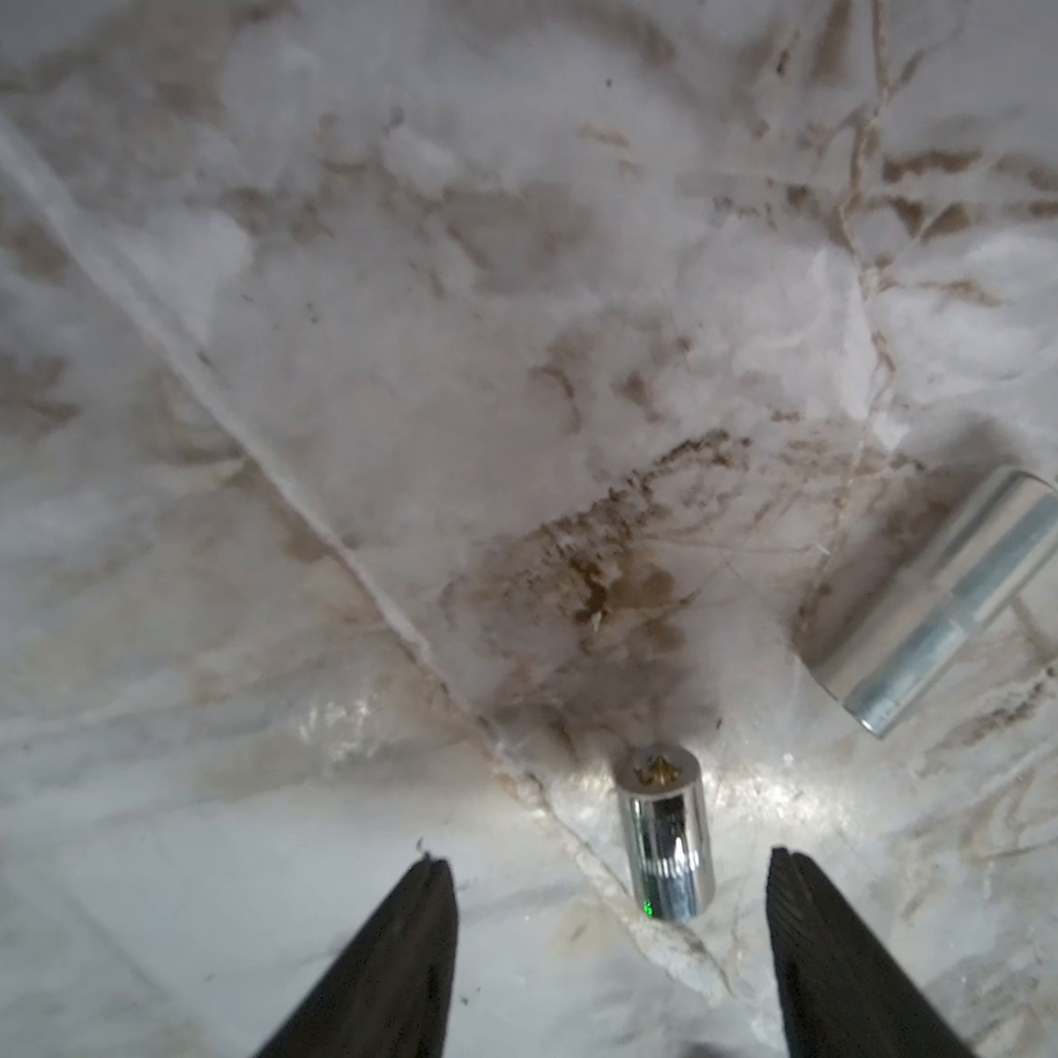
**How wide is the small chrome socket located at (663, 842) from the gripper's point of view? Give it in mm. Digits only.**
15

**i need the depth for the marble desktop located at (328, 366)
Give it in mm. Digits only.**
95

**Where along the depth axis is the long socket located at (941, 599), counting from the camera? Give it in mm. Digits only.**
100

**Estimate the distance from the camera to the small chrome socket located at (663, 842). Give it in mm. Digits only.**
104

